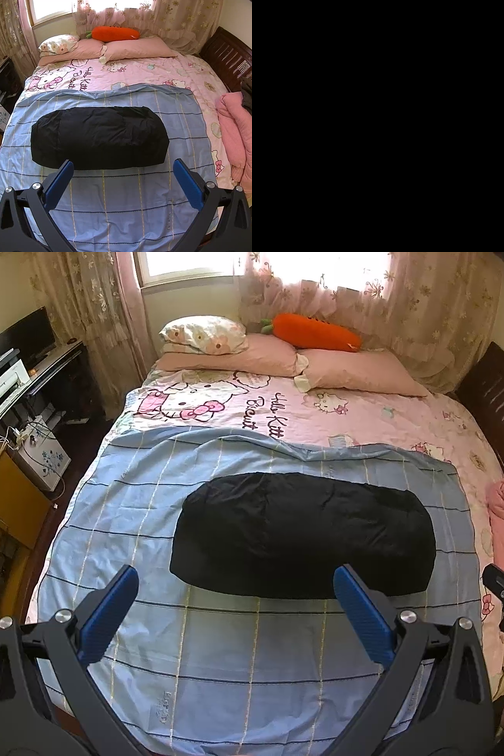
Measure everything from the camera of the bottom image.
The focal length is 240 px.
Point 140,523 farther than the blue sheet at 235,658 by? Roughly is fine.
Answer: 142 millimetres
how far away is point 131,423 from the camera in this shot
Roughly is fine.
Answer: 769 millimetres
What's the distance between the blue sheet at 235,658 and point 140,523? Roughly is fine.
Answer: 401 millimetres
Depth estimate for the bed at 370,415, please. Roughly is fine.
Answer: 837 millimetres
